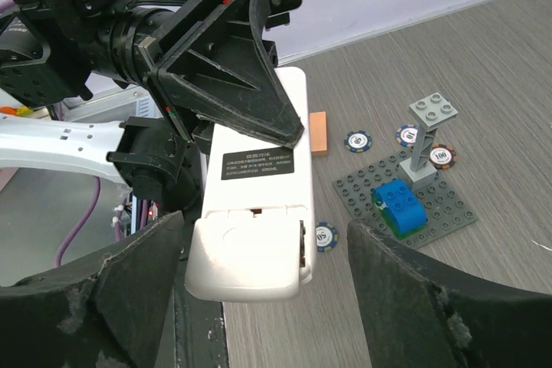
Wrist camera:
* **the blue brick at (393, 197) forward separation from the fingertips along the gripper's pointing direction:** 147 millimeters
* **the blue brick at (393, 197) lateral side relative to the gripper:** Right
